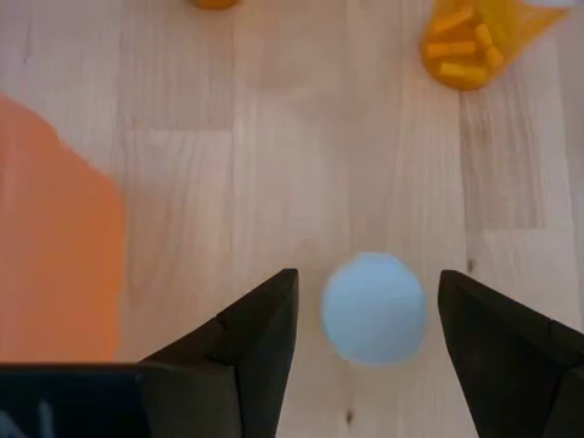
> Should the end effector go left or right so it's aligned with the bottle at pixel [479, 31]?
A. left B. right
B
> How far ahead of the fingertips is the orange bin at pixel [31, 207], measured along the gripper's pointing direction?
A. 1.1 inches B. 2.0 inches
B
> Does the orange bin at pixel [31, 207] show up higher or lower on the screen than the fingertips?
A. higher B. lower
A
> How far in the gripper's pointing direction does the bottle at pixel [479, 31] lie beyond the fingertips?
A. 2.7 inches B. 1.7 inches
A
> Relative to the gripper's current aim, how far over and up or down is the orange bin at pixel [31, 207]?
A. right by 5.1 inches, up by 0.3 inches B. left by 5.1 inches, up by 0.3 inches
B
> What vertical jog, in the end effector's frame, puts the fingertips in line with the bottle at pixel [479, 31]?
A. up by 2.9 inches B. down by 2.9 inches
A
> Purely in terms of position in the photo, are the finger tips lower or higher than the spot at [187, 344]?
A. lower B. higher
B
